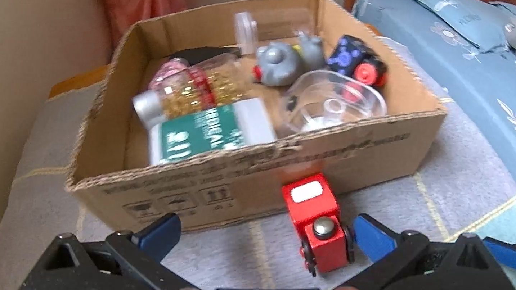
Q: Which way would you flick the red toy train, left or right from the camera's view, to widen its gap to the pill bottle at x=184, y=94?
A. right B. left
A: A. right
Q: Scanning the image right to left, which of the pill bottle at x=184, y=94 or the red toy train would the arm reach last?
A. the pill bottle B. the red toy train
A: A. the pill bottle
Q: Which half of the picture (right or left) would you mask so that the part of the open cardboard box at x=342, y=159 stays visible?
A. left B. right
A: A. left
